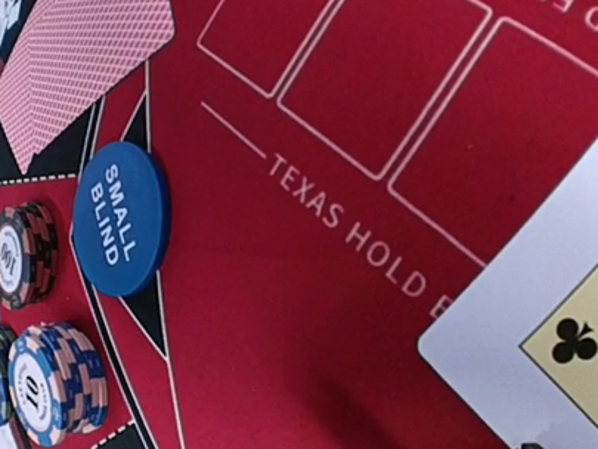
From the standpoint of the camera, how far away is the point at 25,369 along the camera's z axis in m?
0.158

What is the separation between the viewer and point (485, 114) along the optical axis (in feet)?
0.320

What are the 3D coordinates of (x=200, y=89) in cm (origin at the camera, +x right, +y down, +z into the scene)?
(-2.9, -3.8, 14.1)

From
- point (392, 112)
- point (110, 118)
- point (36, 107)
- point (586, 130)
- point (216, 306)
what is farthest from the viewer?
point (36, 107)

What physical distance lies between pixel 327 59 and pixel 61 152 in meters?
0.118

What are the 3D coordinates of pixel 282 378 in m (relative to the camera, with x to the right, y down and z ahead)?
(-0.004, 0.038, 0.123)

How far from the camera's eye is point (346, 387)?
114mm

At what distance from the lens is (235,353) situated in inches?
5.18

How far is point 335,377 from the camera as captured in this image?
11.5 cm

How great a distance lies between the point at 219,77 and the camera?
5.38 inches

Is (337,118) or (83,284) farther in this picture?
(83,284)

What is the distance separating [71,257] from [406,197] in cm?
12.7

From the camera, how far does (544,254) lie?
0.091 m

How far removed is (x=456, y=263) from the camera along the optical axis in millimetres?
101

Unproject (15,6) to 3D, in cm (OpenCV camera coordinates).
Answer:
(-14.8, -11.0, 21.9)

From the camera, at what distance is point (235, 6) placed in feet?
0.443

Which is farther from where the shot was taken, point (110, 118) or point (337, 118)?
point (110, 118)

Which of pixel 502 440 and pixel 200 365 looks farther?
pixel 200 365

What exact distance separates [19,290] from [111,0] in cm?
11.2

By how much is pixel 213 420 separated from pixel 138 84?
0.106 meters

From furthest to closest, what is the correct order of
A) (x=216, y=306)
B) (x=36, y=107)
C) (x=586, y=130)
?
(x=36, y=107), (x=216, y=306), (x=586, y=130)

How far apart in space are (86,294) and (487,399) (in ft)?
0.446

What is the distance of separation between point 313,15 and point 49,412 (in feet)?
0.485
